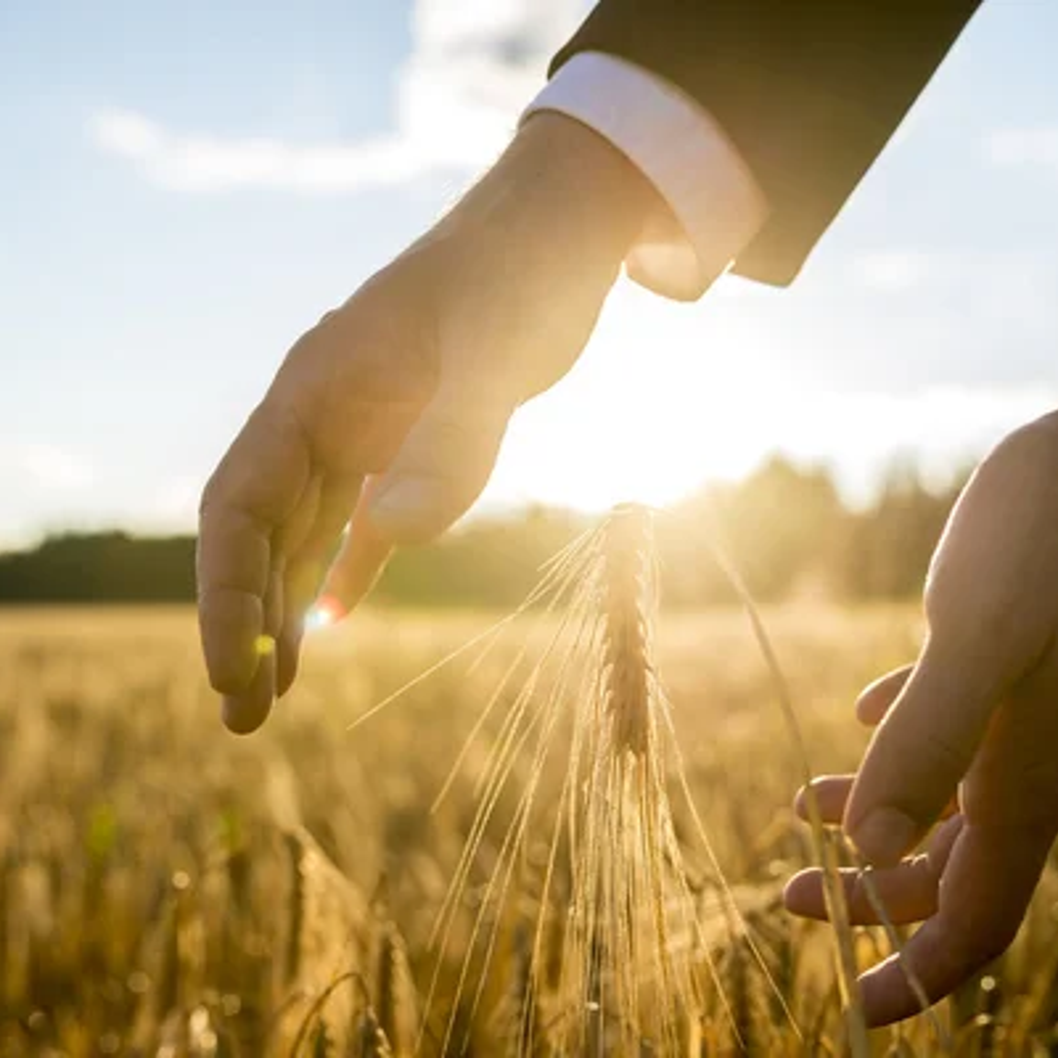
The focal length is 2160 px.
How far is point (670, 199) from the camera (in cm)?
63.5
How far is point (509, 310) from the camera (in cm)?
60.5
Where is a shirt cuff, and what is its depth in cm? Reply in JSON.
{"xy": [667, 165], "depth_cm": 62.8}
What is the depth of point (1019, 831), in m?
0.622
